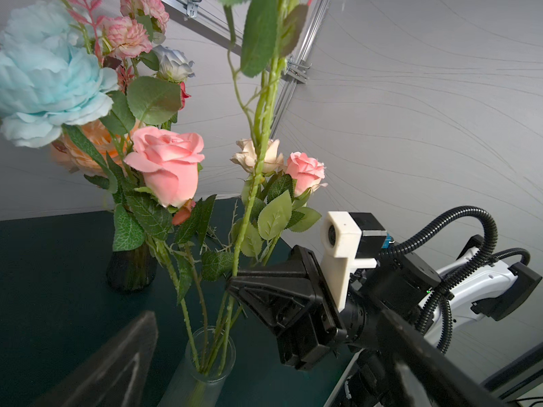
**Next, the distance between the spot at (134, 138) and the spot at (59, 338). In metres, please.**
0.459

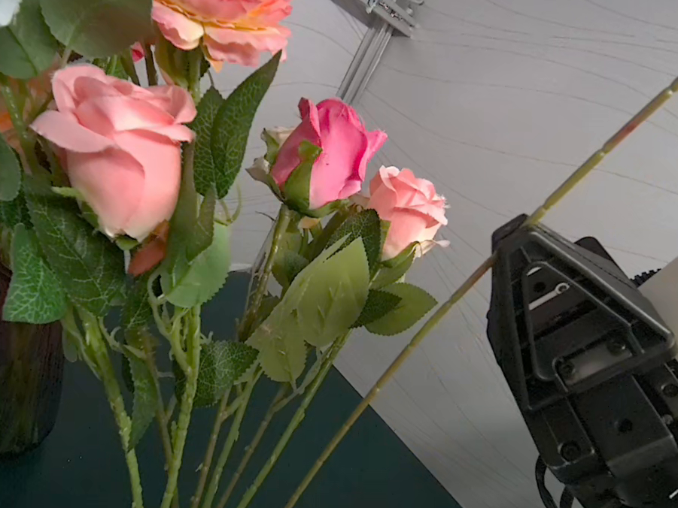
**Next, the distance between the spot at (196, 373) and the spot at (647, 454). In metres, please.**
0.196

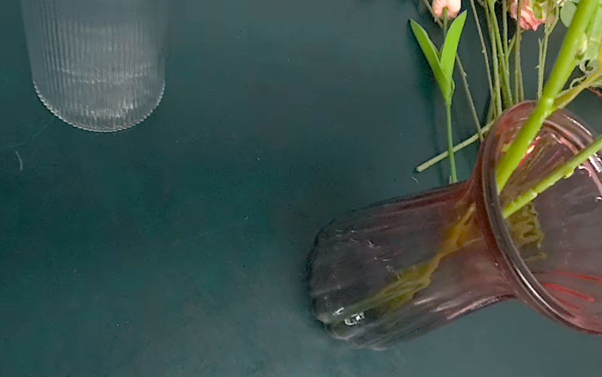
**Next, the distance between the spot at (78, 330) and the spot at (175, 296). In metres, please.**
0.059

